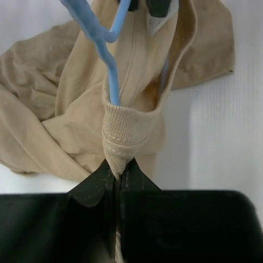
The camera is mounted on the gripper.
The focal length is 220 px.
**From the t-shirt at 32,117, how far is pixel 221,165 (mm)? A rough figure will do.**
~276 mm

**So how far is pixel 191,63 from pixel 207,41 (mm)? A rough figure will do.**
The distance is about 36 mm.

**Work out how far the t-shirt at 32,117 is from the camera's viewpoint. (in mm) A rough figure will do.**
About 316 mm.

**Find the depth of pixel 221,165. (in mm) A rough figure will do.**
Looks like 283 mm.

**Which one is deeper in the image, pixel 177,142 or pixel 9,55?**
Pixel 9,55 is further.

